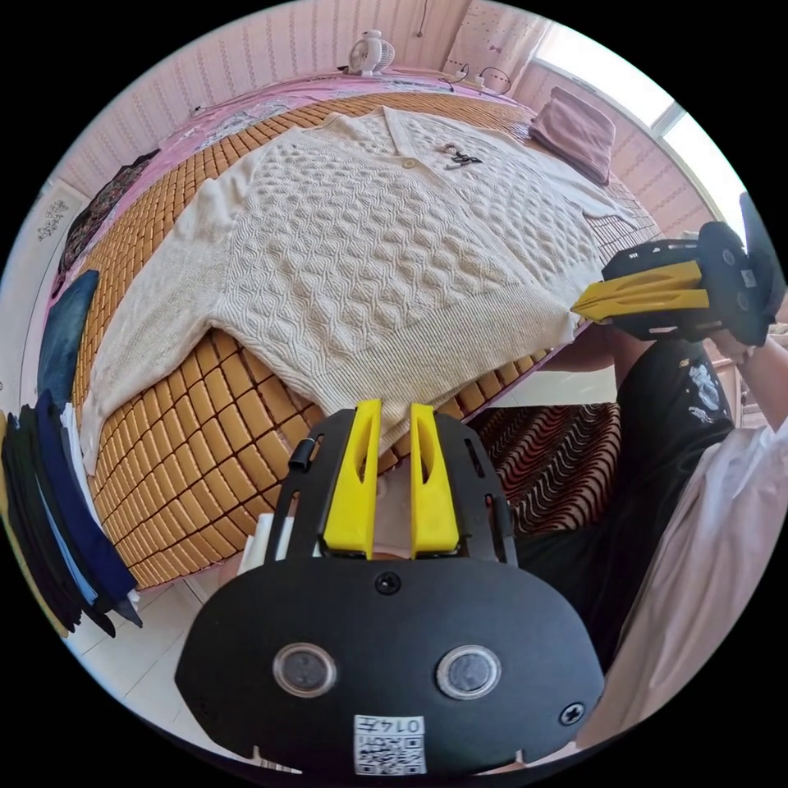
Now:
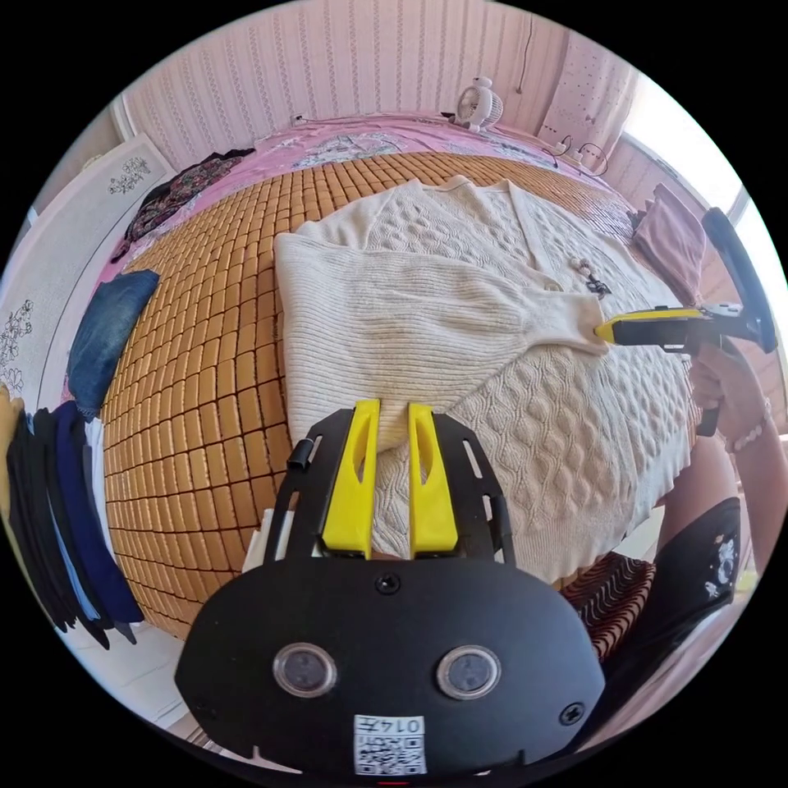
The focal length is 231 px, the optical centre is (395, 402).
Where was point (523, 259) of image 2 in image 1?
[387, 154]
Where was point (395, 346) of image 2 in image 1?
[270, 228]
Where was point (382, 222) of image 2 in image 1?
[265, 162]
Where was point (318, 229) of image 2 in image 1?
[216, 184]
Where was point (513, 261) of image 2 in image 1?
[375, 156]
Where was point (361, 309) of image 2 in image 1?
[247, 217]
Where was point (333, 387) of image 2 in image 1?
[228, 265]
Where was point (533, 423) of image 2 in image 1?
[389, 245]
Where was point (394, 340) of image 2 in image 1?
[270, 225]
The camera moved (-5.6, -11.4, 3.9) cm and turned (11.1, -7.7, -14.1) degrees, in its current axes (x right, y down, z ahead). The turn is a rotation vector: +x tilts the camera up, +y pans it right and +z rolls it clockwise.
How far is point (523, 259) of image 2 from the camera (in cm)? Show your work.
Match in image 1: (387, 154)
Lens distortion: too large to triangulate
Depth by eye: about 22.2 cm
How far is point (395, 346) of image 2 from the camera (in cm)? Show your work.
Match in image 1: (270, 228)
Lens distortion: too large to triangulate
Depth by eye: about 17.6 cm
